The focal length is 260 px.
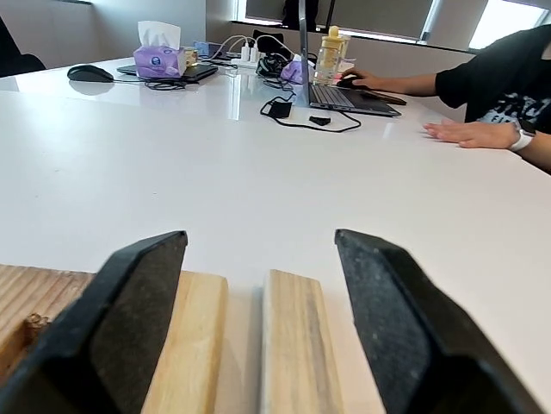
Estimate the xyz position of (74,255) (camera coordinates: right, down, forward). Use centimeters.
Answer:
(-14.1, 2.4, 18.8)

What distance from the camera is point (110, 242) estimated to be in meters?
0.202

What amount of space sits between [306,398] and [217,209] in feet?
0.596

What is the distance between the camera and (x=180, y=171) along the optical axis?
1.011 feet

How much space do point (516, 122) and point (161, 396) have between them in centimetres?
75.9

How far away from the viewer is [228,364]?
14.0 cm

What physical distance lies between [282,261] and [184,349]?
104 mm

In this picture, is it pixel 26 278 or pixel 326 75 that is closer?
pixel 26 278

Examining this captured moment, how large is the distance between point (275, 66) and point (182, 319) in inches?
40.39

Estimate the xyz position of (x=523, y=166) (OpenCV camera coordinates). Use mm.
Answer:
(466, -103, 479)

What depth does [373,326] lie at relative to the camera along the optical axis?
7.3cm

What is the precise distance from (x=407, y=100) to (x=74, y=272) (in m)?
1.063

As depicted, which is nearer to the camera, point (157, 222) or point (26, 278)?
point (26, 278)

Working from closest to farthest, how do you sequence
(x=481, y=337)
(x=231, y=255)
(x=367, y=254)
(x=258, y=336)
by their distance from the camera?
(x=481, y=337) < (x=367, y=254) < (x=258, y=336) < (x=231, y=255)

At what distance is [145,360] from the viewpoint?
70 millimetres

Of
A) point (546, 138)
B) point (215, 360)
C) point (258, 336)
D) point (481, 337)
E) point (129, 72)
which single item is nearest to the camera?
point (481, 337)

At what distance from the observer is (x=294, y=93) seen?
772 millimetres

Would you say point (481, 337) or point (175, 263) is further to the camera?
point (175, 263)

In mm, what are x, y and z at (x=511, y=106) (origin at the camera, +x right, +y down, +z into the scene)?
(672, -321, 723)

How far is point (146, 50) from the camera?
26.37 inches

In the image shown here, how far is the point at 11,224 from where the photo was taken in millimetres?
205

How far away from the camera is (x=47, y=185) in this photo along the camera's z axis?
253 mm

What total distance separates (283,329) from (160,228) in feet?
0.465
